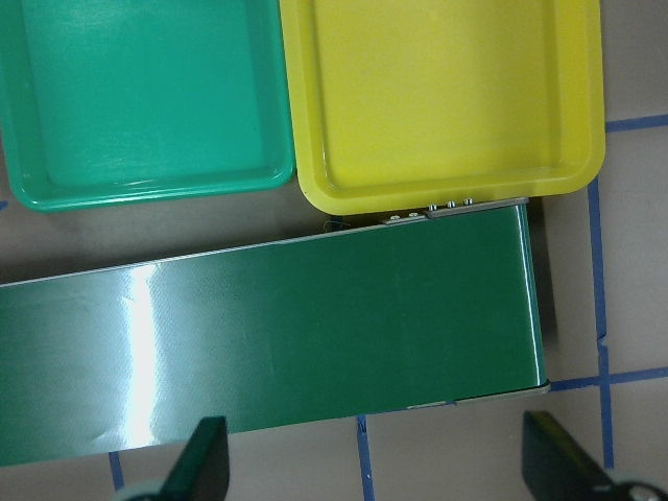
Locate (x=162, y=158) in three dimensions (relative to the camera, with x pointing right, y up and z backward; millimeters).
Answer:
(-158, 84, -442)

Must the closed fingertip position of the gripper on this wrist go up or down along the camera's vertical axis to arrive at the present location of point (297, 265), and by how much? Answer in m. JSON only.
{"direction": "up", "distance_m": 0.046}

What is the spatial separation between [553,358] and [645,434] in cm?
12.5

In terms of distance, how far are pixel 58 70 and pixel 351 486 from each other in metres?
0.478

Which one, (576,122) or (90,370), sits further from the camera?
(576,122)

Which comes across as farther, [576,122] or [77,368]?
[576,122]

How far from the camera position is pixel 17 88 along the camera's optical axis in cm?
42.3

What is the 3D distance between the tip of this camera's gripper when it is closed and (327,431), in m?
0.337

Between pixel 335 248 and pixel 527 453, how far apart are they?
0.842ft

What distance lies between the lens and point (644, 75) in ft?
1.430

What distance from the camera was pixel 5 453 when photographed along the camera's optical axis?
1.314ft

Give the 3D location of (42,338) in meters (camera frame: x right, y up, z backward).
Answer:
(-0.238, -0.071, -0.391)

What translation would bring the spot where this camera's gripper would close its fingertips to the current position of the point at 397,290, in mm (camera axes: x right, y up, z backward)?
(37, 26, -228)

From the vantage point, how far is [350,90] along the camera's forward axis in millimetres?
436

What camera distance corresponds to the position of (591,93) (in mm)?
413

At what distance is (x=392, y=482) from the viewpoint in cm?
48.1

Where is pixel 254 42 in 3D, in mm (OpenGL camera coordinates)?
(-73, 185, -430)

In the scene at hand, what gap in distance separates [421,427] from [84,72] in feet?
1.493

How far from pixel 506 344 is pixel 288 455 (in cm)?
23.9

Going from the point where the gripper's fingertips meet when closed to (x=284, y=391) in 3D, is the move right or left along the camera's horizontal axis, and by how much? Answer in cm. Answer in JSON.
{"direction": "left", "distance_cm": 5.4}

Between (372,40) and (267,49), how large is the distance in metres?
0.093

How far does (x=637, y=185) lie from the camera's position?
1.468 feet

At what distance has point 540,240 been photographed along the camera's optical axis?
1.486 feet

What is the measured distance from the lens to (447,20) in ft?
1.409

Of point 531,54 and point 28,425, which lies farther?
point 531,54
